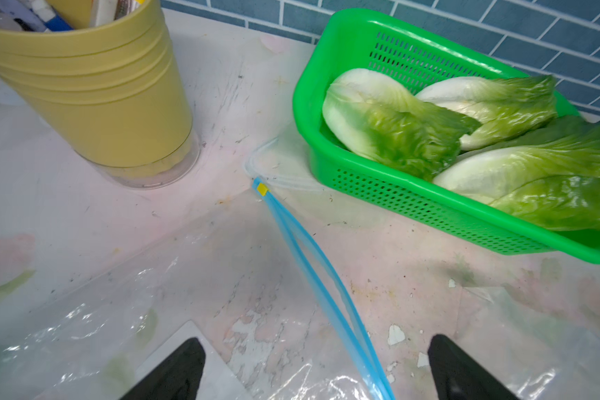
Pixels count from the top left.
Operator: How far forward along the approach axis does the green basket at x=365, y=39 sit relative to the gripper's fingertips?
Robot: around 331 millimetres
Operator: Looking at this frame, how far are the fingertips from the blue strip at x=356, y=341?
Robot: around 165 millimetres
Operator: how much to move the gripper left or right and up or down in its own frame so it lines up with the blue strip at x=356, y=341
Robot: right: 41 millimetres, then down: 132 millimetres
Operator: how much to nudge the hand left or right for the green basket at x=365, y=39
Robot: right: 71 millimetres
